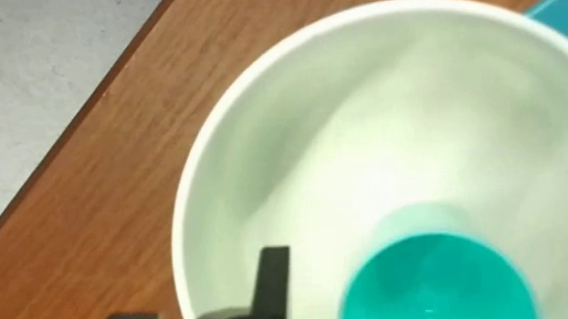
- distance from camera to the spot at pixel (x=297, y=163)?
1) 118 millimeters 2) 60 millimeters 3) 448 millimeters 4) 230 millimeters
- 4)
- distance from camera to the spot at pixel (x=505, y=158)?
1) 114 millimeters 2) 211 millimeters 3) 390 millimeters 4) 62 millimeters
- 2)
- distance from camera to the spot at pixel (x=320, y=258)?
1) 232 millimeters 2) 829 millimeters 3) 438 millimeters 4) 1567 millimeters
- 1)
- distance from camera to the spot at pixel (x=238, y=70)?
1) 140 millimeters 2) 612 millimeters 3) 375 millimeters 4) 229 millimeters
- 4)
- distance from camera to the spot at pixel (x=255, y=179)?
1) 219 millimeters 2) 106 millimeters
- 1)
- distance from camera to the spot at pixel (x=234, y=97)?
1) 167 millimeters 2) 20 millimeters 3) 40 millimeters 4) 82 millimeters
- 1)
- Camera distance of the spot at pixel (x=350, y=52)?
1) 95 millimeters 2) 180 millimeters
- 2)
